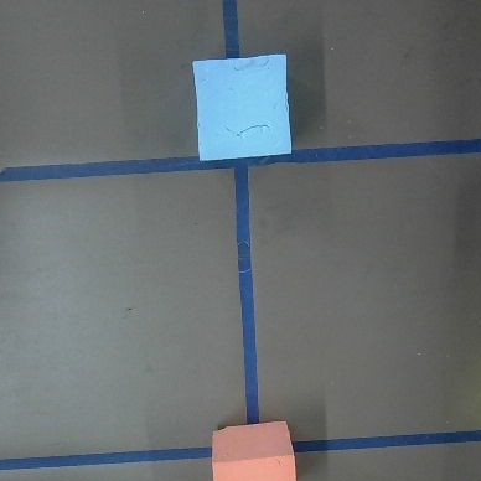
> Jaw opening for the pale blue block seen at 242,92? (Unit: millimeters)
56 millimeters
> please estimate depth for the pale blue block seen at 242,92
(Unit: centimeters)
36.0 centimeters
